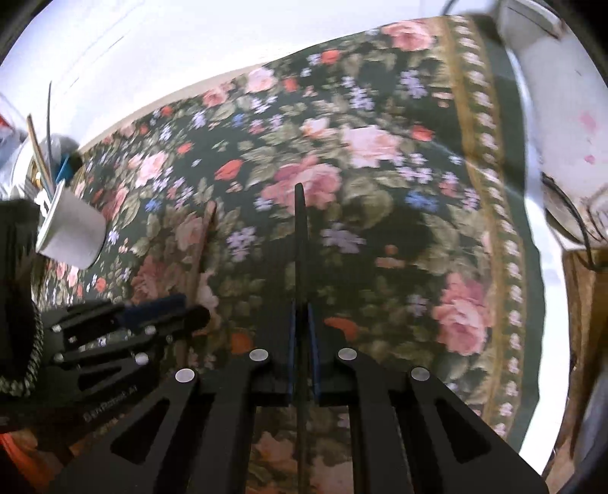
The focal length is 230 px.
distance from camera to point (150, 383) - 71mm.
depth at point (244, 251) - 171mm.
point (109, 172) vs point (215, 305) closest - Point (215, 305).
closest between point (322, 277) and point (114, 193) - Point (322, 277).
camera depth of point (124, 314) - 118mm.
